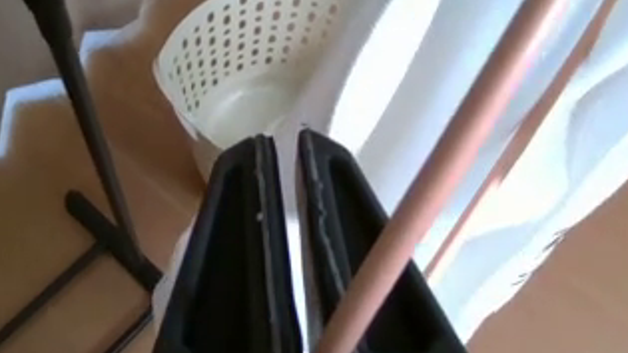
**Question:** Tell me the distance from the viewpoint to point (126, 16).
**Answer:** 139.1 cm

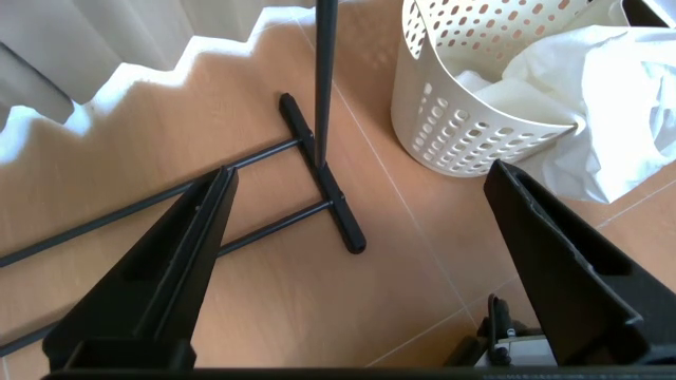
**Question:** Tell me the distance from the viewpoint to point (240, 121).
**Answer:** 81.8 cm

